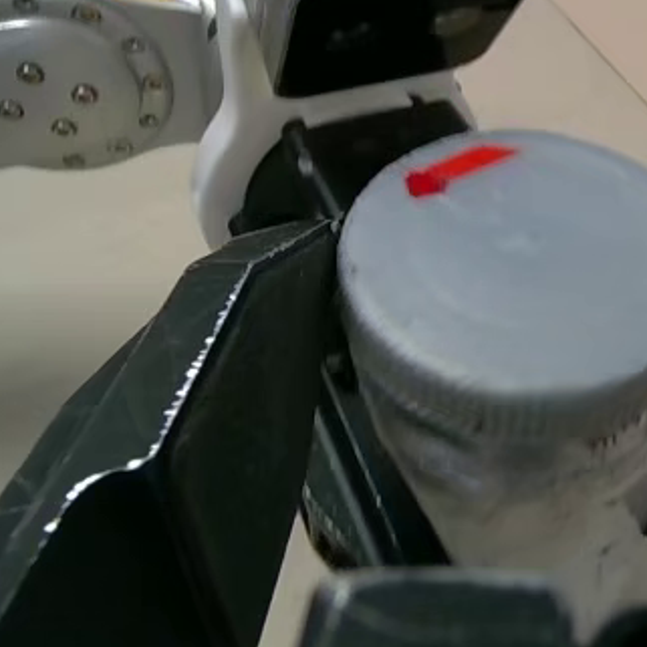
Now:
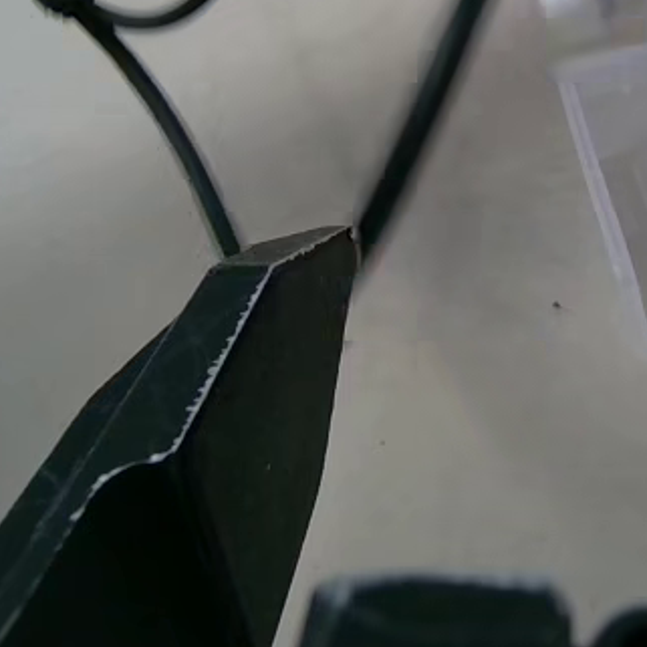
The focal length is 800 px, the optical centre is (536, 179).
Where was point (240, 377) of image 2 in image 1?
on the gripper
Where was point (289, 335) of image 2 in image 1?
on the gripper
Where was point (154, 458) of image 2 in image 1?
on the gripper
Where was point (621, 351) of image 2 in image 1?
out of view
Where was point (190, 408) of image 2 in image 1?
on the gripper
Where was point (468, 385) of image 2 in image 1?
out of view
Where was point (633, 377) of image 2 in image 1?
out of view
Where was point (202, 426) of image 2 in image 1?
on the gripper
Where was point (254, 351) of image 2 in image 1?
on the gripper
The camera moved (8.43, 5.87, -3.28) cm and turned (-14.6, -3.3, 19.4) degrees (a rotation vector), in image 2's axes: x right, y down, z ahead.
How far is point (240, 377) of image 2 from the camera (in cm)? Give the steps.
In image 1: it moves with the camera, so can't triangulate
Depth by eye ≈ 6.6 cm
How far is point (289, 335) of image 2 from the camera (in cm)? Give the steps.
In image 1: it moves with the camera, so can't triangulate
Depth by eye ≈ 7.7 cm
